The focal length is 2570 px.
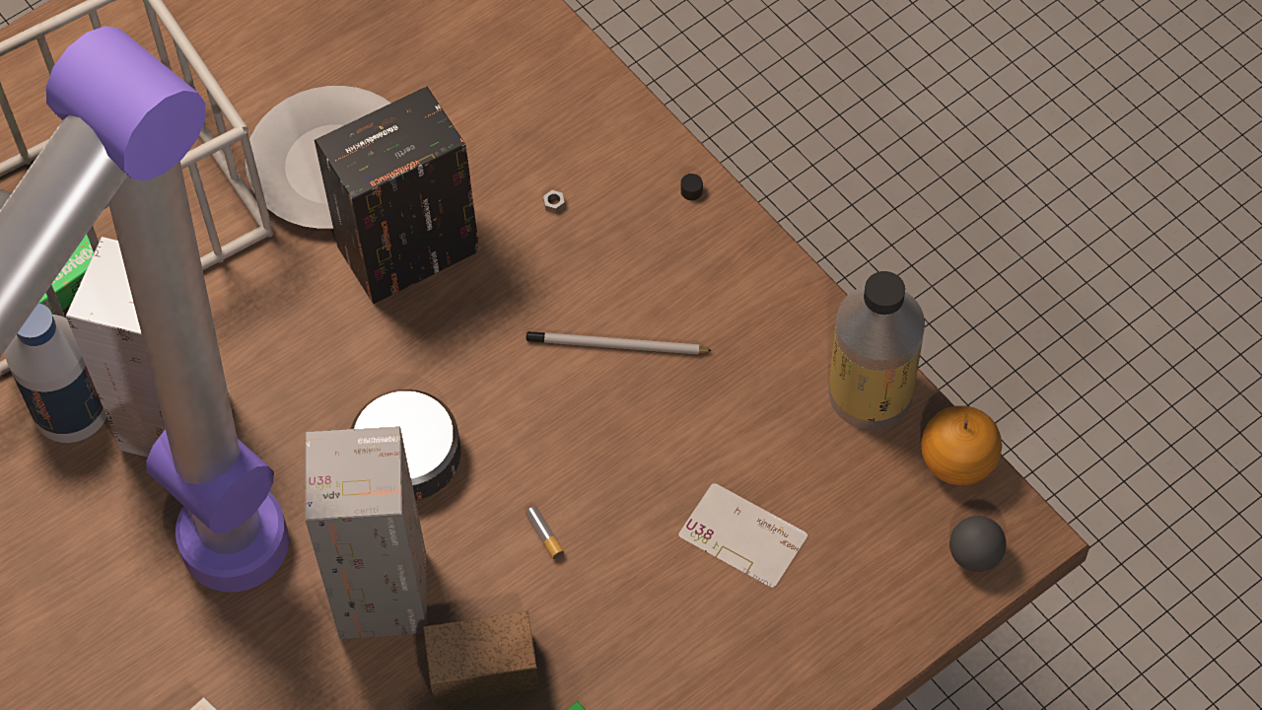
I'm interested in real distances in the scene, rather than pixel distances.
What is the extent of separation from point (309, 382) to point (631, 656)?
13.79 inches

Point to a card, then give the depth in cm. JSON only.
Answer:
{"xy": [742, 534], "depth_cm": 197.8}

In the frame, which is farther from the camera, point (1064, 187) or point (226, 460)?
point (1064, 187)

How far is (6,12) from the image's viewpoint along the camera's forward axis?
10.134ft

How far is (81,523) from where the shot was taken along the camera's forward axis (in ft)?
6.537

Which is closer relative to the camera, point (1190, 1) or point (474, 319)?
point (474, 319)

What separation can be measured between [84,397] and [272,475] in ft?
0.667

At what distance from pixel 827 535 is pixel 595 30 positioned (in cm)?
122.2

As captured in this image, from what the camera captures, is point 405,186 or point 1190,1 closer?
point 405,186

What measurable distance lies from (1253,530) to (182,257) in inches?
58.34

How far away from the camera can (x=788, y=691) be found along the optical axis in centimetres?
191.5

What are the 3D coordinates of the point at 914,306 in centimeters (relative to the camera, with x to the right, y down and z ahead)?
(21.3, -3.7, 193.3)

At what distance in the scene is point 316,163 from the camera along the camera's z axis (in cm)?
214.9

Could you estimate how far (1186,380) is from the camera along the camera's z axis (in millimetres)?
2816

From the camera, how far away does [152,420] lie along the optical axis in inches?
76.98

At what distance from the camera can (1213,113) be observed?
2.989 meters

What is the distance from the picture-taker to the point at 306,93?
2.170 metres

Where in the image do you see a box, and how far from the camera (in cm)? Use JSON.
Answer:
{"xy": [481, 658], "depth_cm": 188.6}

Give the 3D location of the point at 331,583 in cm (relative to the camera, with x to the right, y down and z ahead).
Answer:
(-21.6, 16.5, 185.2)
